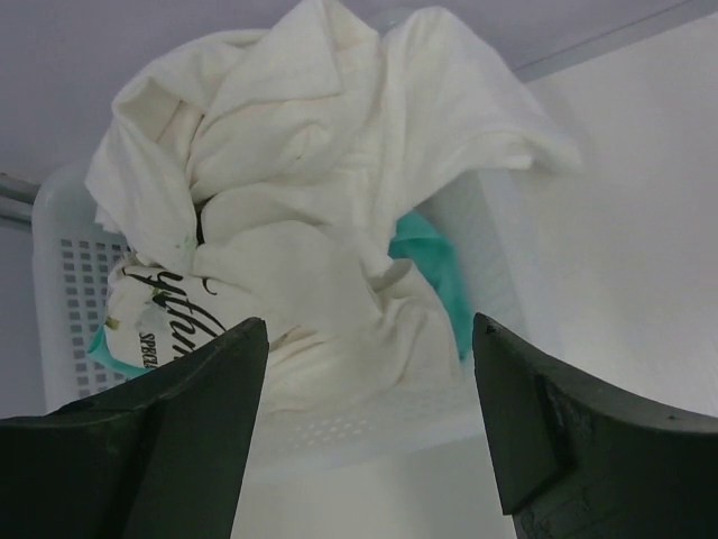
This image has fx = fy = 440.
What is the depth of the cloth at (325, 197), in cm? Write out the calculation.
Real size ≈ 23.9 cm
Opposite edges: (211, 313), (481, 41)
Size in the image = √((481 − 211)² + (313 − 41)²) = 383 px
Distance = focal length × real size ÷ size in the image = 440 × 23.9 ÷ 383 = 27.5 cm
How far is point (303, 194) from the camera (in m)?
0.29
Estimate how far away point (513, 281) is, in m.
0.24
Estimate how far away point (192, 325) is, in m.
0.28
